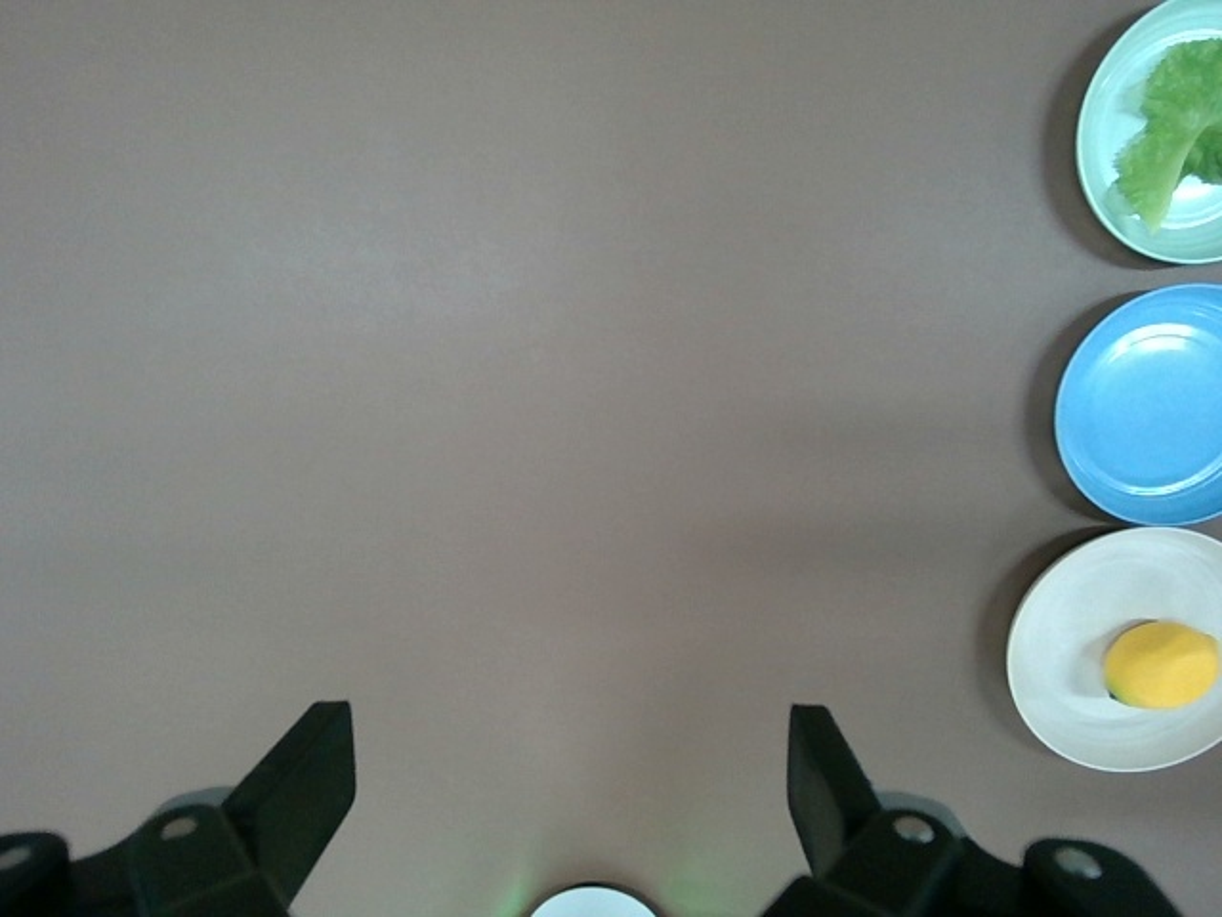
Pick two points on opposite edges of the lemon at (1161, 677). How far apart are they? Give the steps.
Physical span ≈ 7.3 cm
Edge pixels: (1161, 621), (1161, 709)
Span in pixels = 709 - 621 = 88 px
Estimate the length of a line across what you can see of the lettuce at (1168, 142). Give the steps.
Physical span ≈ 12.2 cm
Edge pixels: (1168, 48), (1168, 209)
Span in pixels = 209 - 48 = 161 px
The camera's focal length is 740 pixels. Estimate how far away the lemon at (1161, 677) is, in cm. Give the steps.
Depth = focal length · physical span / span in pixels = 740 · 7.3 / 88 = 61.4 cm
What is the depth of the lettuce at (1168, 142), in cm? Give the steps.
Depth = focal length · physical span / span in pixels = 740 · 12.2 / 161 = 56.1 cm
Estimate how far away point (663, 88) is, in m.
0.588
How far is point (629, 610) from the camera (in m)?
0.668
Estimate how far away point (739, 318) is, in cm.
61.8
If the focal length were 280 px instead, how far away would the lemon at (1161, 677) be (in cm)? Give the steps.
Depth = focal length · physical span / span in pixels = 280 · 7.3 / 88 = 23.2 cm
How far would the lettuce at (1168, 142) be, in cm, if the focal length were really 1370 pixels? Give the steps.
Depth = focal length · physical span / span in pixels = 1370 · 12.2 / 161 = 103.8 cm
